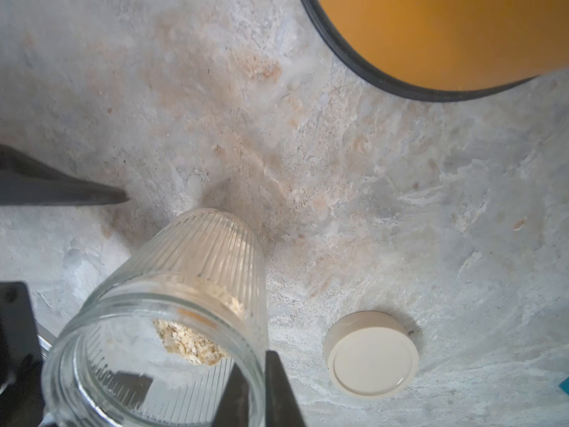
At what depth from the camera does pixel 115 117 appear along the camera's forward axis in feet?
0.588

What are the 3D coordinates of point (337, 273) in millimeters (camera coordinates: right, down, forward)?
(46, 51, 222)

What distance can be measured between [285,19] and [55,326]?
0.341 m

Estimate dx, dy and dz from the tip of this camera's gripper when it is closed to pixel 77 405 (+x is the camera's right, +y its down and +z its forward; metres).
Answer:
(-0.083, 0.026, 0.002)

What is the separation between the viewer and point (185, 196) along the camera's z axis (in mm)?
197

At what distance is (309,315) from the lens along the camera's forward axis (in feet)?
0.760

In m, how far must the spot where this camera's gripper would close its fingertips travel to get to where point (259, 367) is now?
0.008

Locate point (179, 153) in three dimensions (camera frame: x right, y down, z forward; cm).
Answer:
(-8.7, -4.5, 18.9)

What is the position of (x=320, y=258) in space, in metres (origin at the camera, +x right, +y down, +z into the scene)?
(0.031, 0.038, 0.217)

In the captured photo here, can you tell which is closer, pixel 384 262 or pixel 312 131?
pixel 312 131

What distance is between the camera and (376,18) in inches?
6.33

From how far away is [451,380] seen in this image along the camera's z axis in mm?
258

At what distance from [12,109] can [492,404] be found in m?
0.519

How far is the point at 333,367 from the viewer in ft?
0.745

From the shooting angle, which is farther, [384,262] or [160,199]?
[384,262]

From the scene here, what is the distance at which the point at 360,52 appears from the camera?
0.547 ft

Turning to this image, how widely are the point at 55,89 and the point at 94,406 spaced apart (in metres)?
0.210

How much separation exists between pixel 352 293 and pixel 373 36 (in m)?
0.185

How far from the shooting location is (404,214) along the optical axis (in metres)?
0.211

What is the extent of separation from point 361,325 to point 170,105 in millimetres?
234

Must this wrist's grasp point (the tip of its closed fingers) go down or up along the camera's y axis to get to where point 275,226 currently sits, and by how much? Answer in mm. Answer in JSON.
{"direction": "up", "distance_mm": 44}

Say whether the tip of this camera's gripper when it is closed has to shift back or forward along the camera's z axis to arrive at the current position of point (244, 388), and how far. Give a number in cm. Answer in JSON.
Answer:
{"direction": "back", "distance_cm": 2.1}

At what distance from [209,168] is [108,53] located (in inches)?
4.16

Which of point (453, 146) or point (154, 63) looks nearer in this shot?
point (154, 63)

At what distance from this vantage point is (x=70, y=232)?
199 millimetres
